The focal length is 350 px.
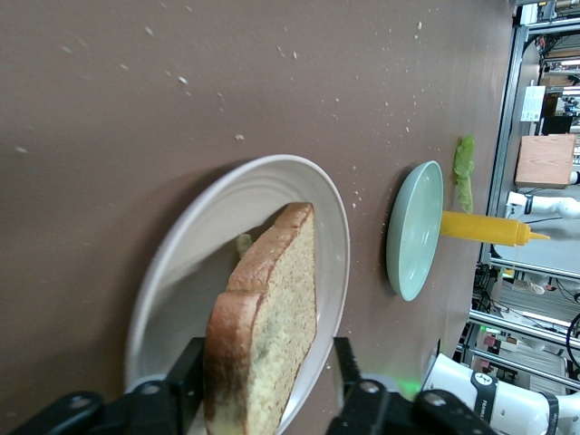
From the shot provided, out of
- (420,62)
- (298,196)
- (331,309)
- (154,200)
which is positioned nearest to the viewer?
(154,200)

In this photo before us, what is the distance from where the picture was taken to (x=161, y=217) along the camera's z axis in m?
0.17

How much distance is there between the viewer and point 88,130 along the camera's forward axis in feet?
0.46

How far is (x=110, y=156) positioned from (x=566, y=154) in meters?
3.23

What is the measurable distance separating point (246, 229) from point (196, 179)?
48mm

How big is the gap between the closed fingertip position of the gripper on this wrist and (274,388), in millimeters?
25

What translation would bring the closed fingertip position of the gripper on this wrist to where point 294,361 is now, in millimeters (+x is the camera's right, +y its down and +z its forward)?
(11, 23, 50)

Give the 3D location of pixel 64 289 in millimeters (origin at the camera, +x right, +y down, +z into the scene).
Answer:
(-94, 28, 143)

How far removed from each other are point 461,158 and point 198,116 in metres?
0.70

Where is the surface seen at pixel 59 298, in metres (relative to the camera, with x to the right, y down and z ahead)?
(-0.095, 0.032, 0.142)

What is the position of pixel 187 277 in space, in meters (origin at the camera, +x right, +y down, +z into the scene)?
(-0.057, 0.030, 0.187)

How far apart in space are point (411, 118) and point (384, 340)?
0.32 meters

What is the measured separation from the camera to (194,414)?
138 millimetres

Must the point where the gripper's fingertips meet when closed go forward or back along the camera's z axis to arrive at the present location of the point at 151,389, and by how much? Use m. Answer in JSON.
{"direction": "back", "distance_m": 0.051}

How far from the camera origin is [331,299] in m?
0.30

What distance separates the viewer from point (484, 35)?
77.7cm

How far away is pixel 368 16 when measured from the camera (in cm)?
31.7

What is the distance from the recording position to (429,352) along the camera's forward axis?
85.8cm

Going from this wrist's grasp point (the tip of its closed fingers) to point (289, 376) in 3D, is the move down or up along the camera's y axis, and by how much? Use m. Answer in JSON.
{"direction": "down", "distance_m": 0.028}

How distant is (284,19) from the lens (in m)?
0.23

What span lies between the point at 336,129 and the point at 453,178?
1.762 feet

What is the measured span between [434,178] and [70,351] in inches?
19.53

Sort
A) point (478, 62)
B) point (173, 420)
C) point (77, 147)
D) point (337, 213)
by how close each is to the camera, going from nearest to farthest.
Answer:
1. point (173, 420)
2. point (77, 147)
3. point (337, 213)
4. point (478, 62)

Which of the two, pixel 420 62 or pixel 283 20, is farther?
pixel 420 62

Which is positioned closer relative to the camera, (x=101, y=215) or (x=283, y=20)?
(x=101, y=215)

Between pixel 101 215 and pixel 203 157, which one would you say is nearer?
pixel 101 215

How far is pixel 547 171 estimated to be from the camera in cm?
260.5
